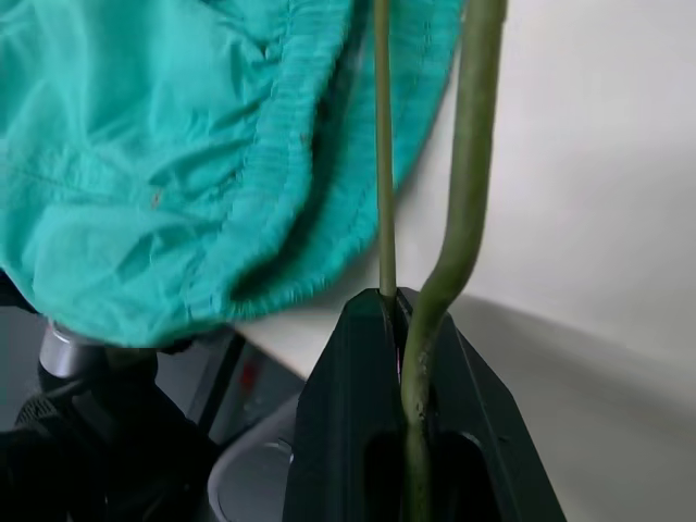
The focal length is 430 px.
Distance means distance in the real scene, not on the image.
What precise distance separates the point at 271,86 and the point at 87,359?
0.300 meters

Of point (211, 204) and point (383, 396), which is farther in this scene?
point (211, 204)

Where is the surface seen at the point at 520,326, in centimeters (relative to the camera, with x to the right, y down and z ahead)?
(4.5, 1.7, 11.0)

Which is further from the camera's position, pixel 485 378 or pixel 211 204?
pixel 211 204

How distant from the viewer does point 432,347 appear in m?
0.066

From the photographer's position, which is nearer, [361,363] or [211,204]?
[361,363]

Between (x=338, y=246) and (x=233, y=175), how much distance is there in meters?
0.041

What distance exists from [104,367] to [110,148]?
0.812ft

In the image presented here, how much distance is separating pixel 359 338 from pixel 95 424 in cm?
30.9

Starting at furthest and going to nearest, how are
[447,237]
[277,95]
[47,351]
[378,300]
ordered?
[47,351]
[277,95]
[378,300]
[447,237]

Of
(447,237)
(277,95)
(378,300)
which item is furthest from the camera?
(277,95)

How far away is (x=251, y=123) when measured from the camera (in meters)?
0.131

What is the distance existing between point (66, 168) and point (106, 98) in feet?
0.107

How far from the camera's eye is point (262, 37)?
133mm

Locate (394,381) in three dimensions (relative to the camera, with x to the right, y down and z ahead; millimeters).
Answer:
(7, 18, 64)

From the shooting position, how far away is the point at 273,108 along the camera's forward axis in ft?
0.410

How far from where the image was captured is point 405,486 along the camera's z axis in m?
0.061

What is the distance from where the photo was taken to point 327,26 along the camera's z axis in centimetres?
11.9

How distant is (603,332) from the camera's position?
102 mm

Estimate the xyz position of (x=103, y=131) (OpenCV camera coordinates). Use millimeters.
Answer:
(-91, -50, 160)

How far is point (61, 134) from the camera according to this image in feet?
0.565

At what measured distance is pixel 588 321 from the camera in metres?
0.103

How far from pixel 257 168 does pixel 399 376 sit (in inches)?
3.15
